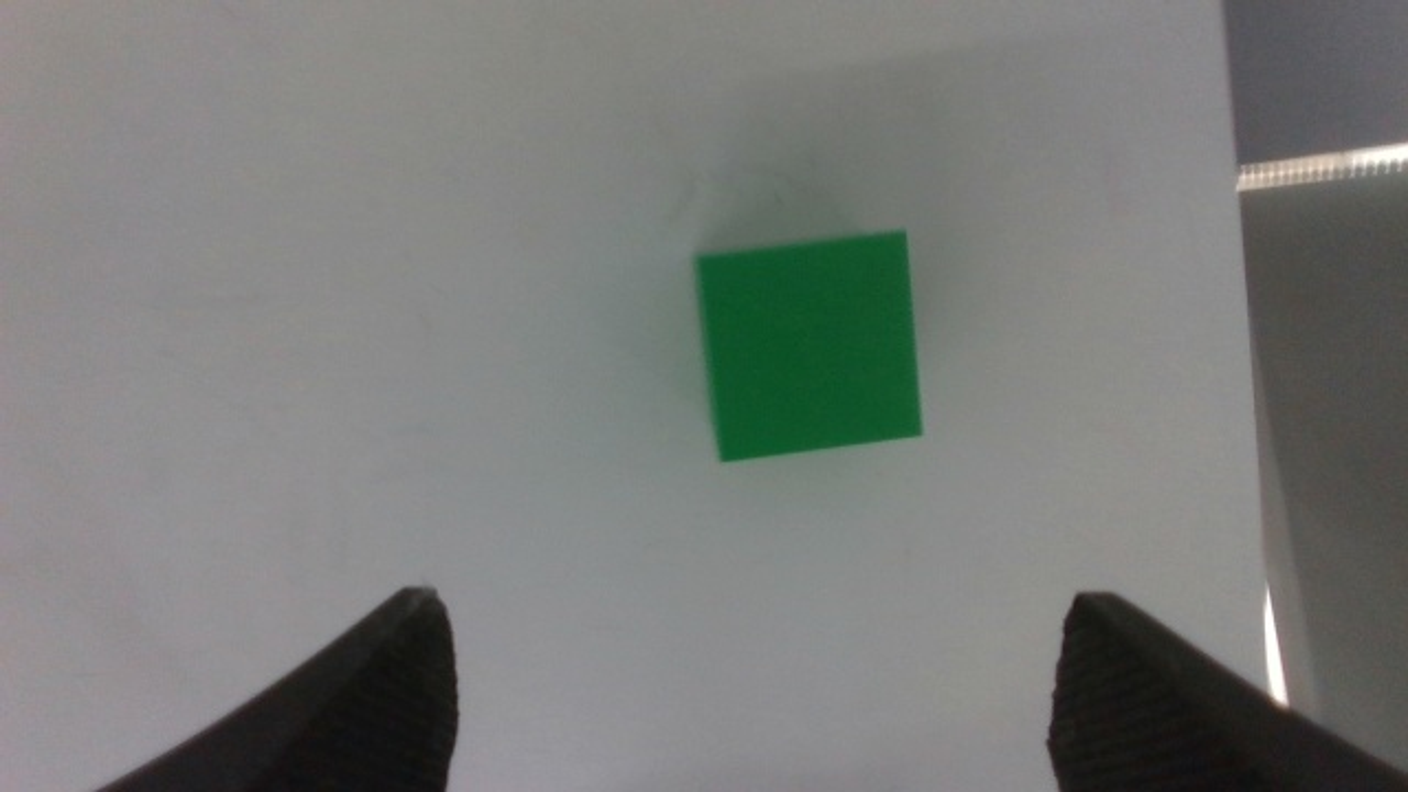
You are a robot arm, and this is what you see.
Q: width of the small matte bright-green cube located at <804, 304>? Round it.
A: 5 centimetres
